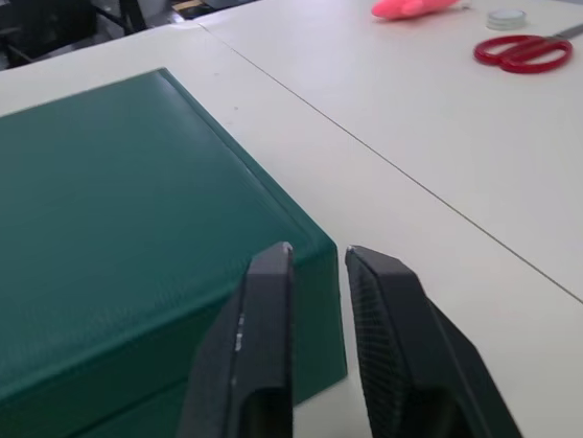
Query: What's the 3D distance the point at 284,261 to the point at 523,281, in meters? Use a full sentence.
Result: The point at 284,261 and the point at 523,281 sit about 0.177m from each other.
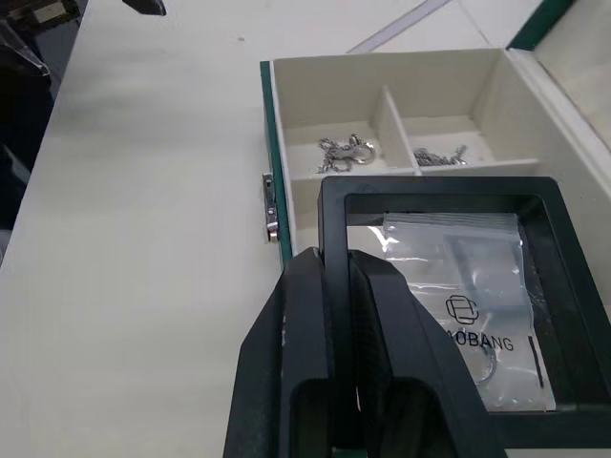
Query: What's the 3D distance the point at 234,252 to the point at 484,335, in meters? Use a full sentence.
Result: The point at 234,252 and the point at 484,335 sit about 0.161m from each other.
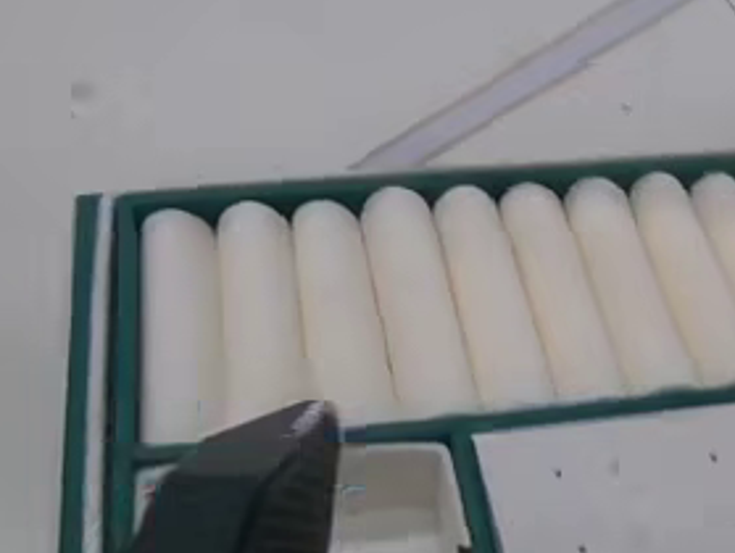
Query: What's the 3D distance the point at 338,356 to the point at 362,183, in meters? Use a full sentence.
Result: The point at 338,356 and the point at 362,183 sit about 0.048m from each other.
